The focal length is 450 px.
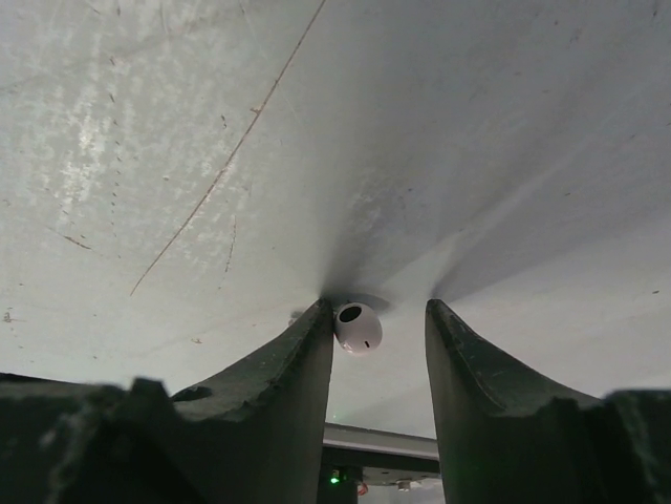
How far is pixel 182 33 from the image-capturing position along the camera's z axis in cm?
7.6

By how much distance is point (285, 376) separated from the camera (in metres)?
0.09

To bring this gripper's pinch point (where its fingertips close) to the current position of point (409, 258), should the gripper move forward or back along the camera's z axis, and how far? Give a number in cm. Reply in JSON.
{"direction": "back", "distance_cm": 2.1}

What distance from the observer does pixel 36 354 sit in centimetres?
18.3

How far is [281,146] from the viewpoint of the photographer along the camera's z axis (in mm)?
95

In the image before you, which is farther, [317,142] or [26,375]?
[26,375]

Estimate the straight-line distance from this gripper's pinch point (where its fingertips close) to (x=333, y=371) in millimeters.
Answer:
64

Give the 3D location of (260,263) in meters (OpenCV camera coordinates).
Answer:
(-0.021, 0.003, 0.131)

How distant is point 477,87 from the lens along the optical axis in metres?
0.08

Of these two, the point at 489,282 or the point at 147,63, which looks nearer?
the point at 147,63

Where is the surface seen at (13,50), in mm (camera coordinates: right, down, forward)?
(-53, -33, 80)

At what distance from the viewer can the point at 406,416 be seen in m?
0.26

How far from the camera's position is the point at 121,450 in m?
0.04

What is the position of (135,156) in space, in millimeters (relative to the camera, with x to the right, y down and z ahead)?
(-41, -20, 98)

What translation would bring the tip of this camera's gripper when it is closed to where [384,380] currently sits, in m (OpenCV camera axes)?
(0.009, 0.042, 0.061)

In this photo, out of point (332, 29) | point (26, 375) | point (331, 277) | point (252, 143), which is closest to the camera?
point (332, 29)

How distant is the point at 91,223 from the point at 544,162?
4.29 inches

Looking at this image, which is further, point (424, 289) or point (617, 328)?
point (617, 328)

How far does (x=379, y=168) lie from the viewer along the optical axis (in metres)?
0.10

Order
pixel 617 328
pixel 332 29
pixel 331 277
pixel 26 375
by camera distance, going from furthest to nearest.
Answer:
1. pixel 26 375
2. pixel 617 328
3. pixel 331 277
4. pixel 332 29

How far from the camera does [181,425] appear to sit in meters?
0.04

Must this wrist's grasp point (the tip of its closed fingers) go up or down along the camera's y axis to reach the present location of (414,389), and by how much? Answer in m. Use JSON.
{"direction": "down", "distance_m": 0.050}

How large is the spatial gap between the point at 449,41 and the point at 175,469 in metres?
0.07

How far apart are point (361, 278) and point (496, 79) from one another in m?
0.07

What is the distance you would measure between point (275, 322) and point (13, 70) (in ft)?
0.34

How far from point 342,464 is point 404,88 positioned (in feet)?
0.95

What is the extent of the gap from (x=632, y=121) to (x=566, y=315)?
0.09 metres
